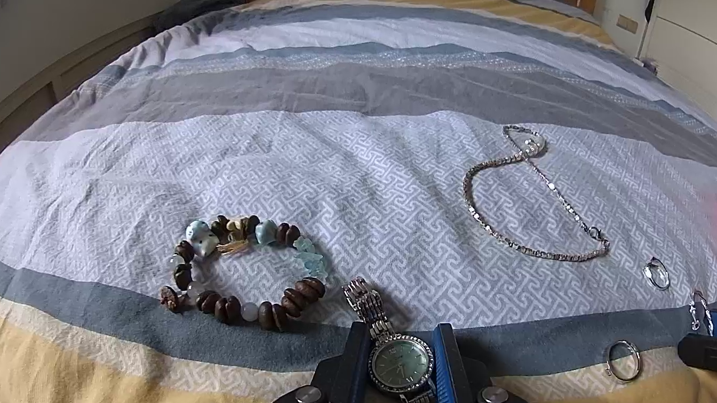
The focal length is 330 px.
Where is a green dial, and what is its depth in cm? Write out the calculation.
Location: (400, 362)
Edges: (381, 383), (419, 345)
Apparent size = √((419 − 381)² + (383 − 345)²) = 54 px
Real size ≈ 1.8 cm
Distance from the camera = focal length × real size ÷ apparent size = 330 × 1.8 ÷ 54 = 11.0 cm
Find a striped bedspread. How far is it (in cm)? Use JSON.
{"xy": [335, 107], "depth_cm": 24.9}
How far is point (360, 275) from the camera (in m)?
0.136
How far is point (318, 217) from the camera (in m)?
0.155
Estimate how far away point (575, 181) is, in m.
0.194
